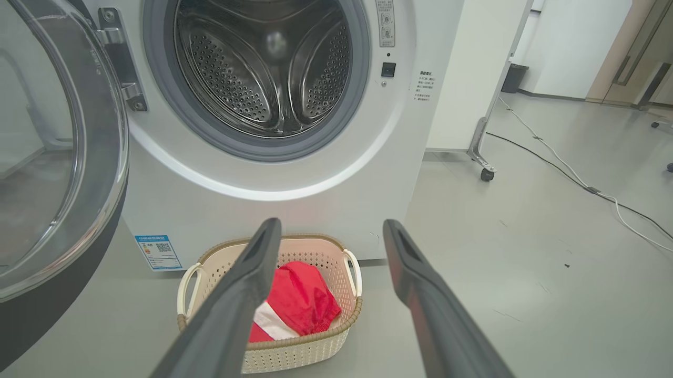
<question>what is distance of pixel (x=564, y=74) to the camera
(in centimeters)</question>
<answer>Roughly 251.4 centimeters</answer>
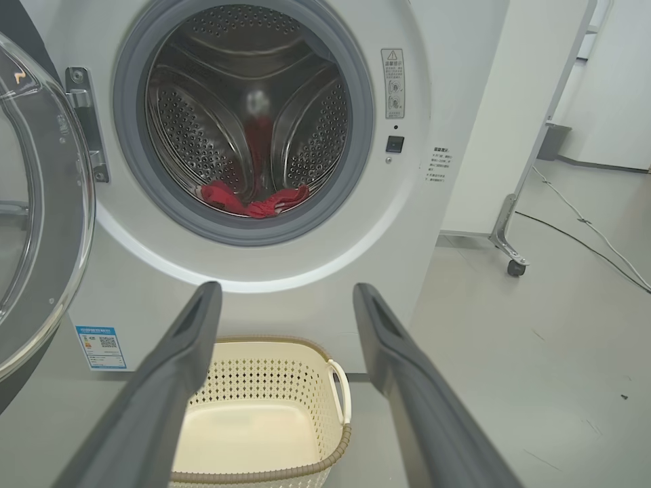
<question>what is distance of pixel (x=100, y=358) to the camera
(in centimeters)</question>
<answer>Roughly 51.0 centimeters</answer>
